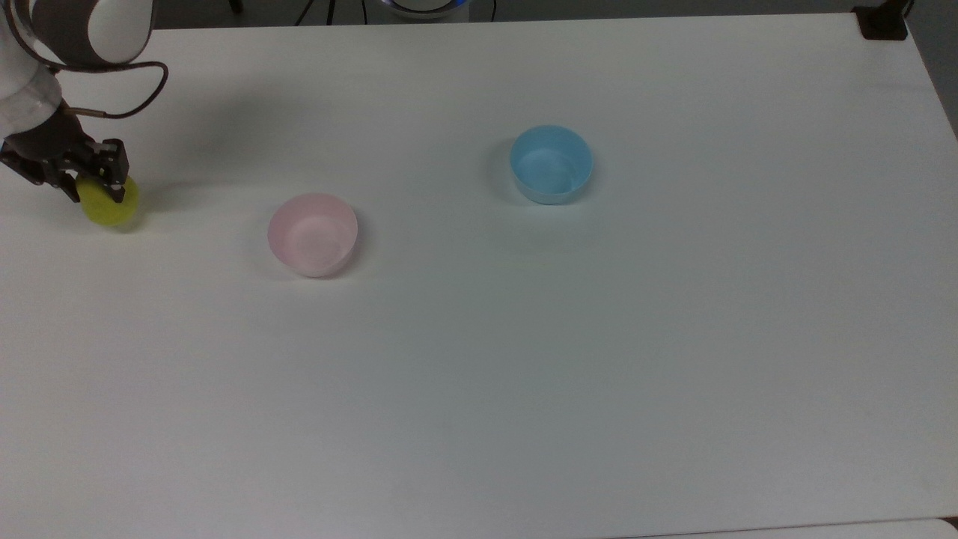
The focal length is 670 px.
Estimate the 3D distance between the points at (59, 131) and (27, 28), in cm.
13.2
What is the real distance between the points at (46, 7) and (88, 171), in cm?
25.2
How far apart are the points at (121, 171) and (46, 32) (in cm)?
23.3
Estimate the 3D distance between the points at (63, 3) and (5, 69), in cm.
11.2
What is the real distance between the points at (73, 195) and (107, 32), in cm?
33.0
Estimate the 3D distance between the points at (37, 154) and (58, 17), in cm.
20.9
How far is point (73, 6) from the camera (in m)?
0.59
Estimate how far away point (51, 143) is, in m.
0.73
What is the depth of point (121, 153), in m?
0.80
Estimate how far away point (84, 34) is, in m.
0.60
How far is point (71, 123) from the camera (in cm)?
74.1
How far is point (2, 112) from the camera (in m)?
0.66
